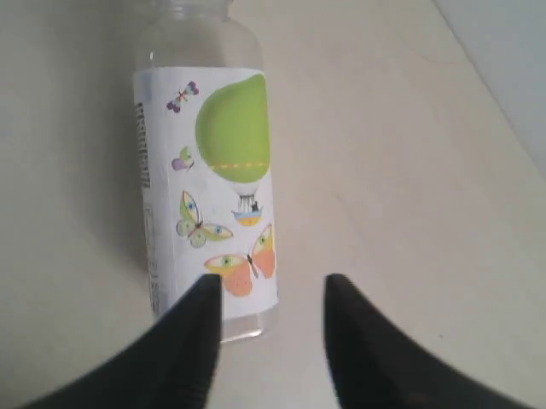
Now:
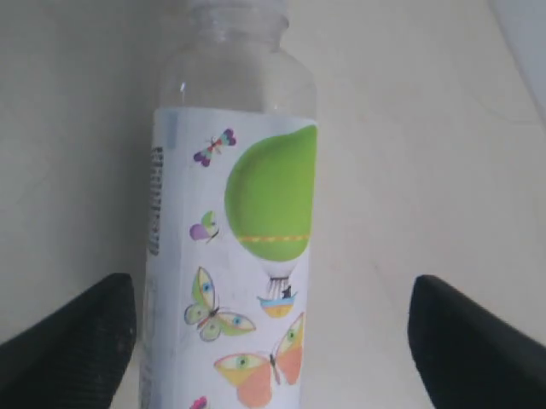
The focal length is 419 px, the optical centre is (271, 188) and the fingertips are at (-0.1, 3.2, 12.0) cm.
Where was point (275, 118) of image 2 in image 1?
[228, 71]
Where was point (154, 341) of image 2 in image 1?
[156, 253]
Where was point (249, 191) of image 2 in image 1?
[214, 129]
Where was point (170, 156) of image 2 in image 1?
[148, 108]
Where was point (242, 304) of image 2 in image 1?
[220, 217]
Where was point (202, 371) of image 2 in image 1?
[196, 270]
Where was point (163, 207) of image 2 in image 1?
[148, 149]
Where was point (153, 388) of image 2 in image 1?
[160, 289]
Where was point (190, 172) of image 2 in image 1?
[165, 118]
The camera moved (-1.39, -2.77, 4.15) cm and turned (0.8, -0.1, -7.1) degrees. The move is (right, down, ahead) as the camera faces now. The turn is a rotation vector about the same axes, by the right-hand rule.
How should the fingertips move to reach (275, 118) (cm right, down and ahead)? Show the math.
Match in image 1: (228, 71)
Lens distortion: small
Without the rotation = (228, 71) rotated by (-0.8, 0.1, 7.1) degrees = (243, 73)
Parallax in y = 73 − 118 = -45 px
Pixels from centre = 73 − 188 = -115 px
Depth = (focal length × move down − pixels from centre × move ahead) ÷ parallax = (419 × (-2.77) − (-115) × 4.15) ÷ (-45) = (-1160.63 − (-477.25)) ÷ (-45) = -683.38 ÷ (-45) = 15.2 cm
Right of the camera = (x − centre x) × depth ÷ focal length = (275 − 271) × 15.2 ÷ 419 = 0.1 cm
Down from the camera = (y − centre y) × depth ÷ focal length = (118 − 188) × 15.2 ÷ 419 = -2.5 cm
From the fingertips = (right, down, depth) − fingertips = (0.1, -2.5, 15.2) − (-0.1, 3.2, 12.0) = (0.2, -5.7, 3.2) cm
Between the fingers? no
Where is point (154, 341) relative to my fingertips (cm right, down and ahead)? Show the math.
Match in image 1: (156, 253)
Lens distortion: small
Without the rotation = (156, 253) rotated by (-0.8, 0.1, 7.1) degrees = (149, 244)
Parallax in y = 244 − 341 = -97 px
Pixels from centre = 244 − 188 = 56 px
Depth = (focal length × move down − pixels from centre × move ahead) ÷ parallax = (419 × (-2.77) − 56 × 4.15) ÷ (-97) = (-1160.63 − 232.4) ÷ (-97) = -1393.03 ÷ (-97) = 14.4 cm
Right of the camera = (x − centre x) × depth ÷ focal length = (154 − 271) × 14.4 ÷ 419 = -4.0 cm
Down from the camera = (y − centre y) × depth ÷ focal length = (341 − 188) × 14.4 ÷ 419 = 5.3 cm
From the fingertips = (right, down, depth) − fingertips = (-4.0, 5.3, 14.4) − (-0.1, 3.2, 12.0) = (-3.9, 2.1, 2.4) cm
Between the fingers? no
